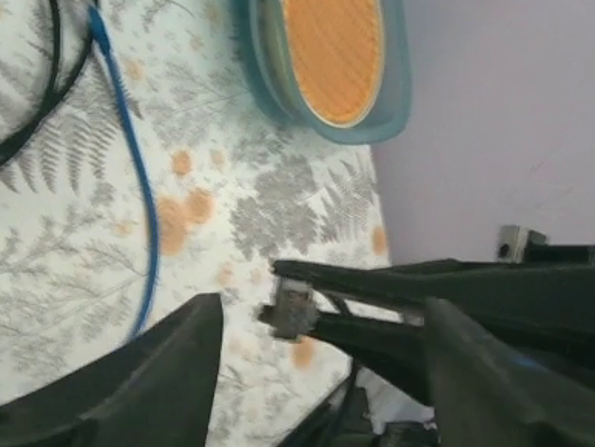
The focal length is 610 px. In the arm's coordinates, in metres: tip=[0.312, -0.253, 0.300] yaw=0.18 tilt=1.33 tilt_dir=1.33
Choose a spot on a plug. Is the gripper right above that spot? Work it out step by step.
Plug: pixel (289, 312)
Going straight down, the gripper lands: left of the picture
Offset right in the picture ≈ 0.009 m
Offset up in the picture ≈ 0.001 m
Picture right, in the arm's axes = (cos(yaw), sin(yaw)) = (cos(0.18), sin(0.18)) = (0.984, 0.179)
Picture up, in the arm's axes = (-sin(yaw), cos(yaw)) = (-0.179, 0.984)
Move = offset right · picture right + offset up · picture up = 0.009 · (0.984, 0.179) + 0.001 · (-0.179, 0.984) = (0.009, 0.003) m
Goal = tip + move = (0.312, -0.253) + (0.009, 0.003) = (0.321, -0.250) m
Distance to move = √(0.009² + 0.003²) = 0.009 m
Lined up (within 0.02 m)? 0.009 < 0.02, so yes
